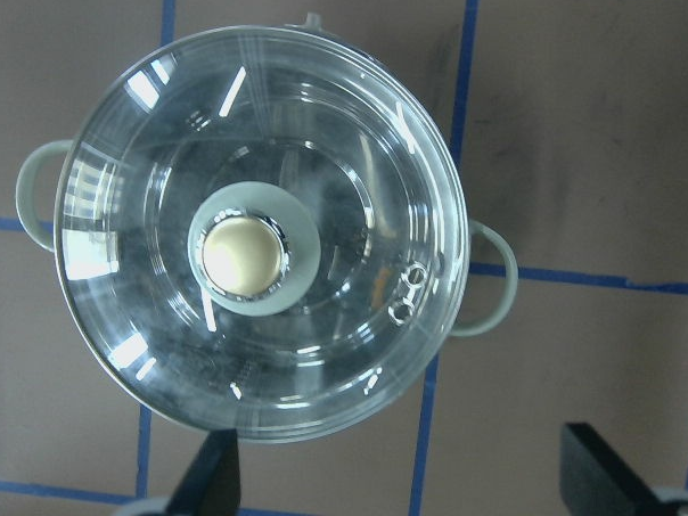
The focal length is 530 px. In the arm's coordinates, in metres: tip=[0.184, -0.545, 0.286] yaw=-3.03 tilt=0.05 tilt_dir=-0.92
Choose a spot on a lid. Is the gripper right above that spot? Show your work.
Lid: at (263, 245)
Going straight down, the gripper lands at: (383, 321)
Gap right in the picture ~ -0.057 m
Gap up in the picture ~ 0.055 m
Picture right, in the arm's axes = (cos(yaw), sin(yaw)) = (cos(-3.03), sin(-3.03)) = (-0.994, -0.111)
Picture up, in the arm's axes = (-sin(yaw), cos(yaw)) = (0.111, -0.994)
Move = gap right * picture right + gap up * picture up = -0.057 * (-0.994, -0.111) + 0.055 * (0.111, -0.994) = (0.063, -0.048) m
Target = tip + move = (0.184, -0.545) + (0.063, -0.048) = (0.247, -0.593) m
Length of the move = sqrt(0.063**2 + (-0.048)**2) = 0.079 m
Lined up (within 0.02 m)? 0.079 >= 0.02, so no
